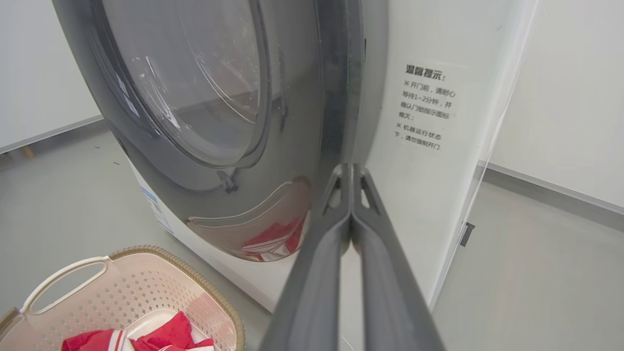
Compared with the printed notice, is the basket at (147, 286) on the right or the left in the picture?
left
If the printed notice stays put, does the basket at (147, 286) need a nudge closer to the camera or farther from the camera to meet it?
closer
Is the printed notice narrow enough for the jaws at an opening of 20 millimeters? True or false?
false
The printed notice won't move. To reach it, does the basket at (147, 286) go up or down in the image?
up
